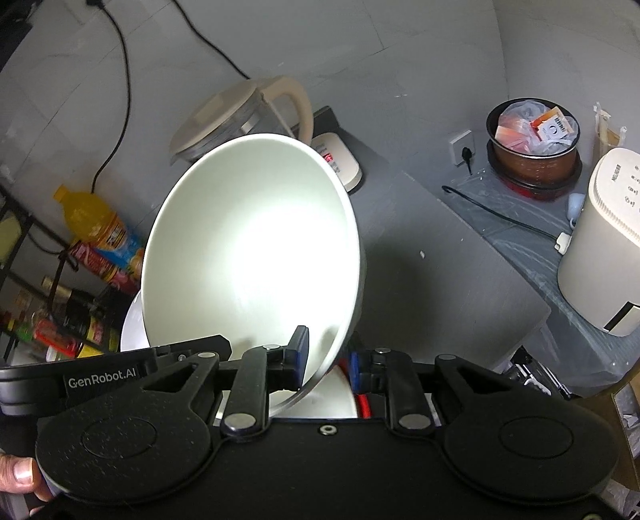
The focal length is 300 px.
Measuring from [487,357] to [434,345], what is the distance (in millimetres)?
56

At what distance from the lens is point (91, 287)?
1.704ft

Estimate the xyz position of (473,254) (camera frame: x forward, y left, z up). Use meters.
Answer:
(0.306, -0.163, 0.011)

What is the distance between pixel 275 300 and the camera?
0.603 feet

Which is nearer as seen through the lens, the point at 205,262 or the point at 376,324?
the point at 205,262

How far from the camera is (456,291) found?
295 mm

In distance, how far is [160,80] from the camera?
1.194ft

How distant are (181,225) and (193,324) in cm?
6.2

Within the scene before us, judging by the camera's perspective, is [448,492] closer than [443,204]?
Yes

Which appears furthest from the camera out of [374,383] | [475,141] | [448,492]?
[475,141]

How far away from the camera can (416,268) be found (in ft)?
1.080

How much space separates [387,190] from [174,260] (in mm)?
316

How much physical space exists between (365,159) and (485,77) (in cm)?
52.7

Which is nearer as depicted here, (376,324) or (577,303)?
(376,324)

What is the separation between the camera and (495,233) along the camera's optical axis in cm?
56.3

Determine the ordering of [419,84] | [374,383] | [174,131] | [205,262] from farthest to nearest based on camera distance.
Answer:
[419,84], [174,131], [205,262], [374,383]

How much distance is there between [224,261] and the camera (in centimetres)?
18.7

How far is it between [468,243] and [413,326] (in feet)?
0.381

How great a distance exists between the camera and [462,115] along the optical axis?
67.6 centimetres

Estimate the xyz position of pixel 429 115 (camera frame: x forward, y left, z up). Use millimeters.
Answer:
(641, -252, 369)

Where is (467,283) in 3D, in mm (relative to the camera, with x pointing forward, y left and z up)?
(293, -149, -20)

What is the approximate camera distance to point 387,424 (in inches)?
2.21

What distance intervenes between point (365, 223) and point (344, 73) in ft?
1.091
